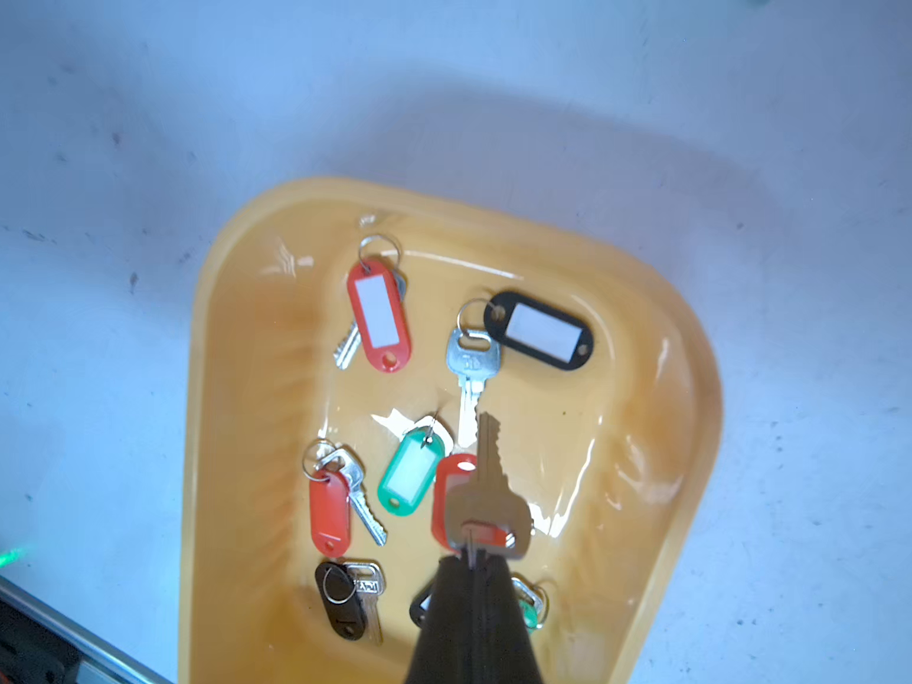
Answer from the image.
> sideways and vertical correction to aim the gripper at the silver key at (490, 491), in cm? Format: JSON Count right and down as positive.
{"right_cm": 0.1, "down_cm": -1.1}
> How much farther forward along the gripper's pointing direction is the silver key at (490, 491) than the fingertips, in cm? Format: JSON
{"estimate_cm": 1.5}
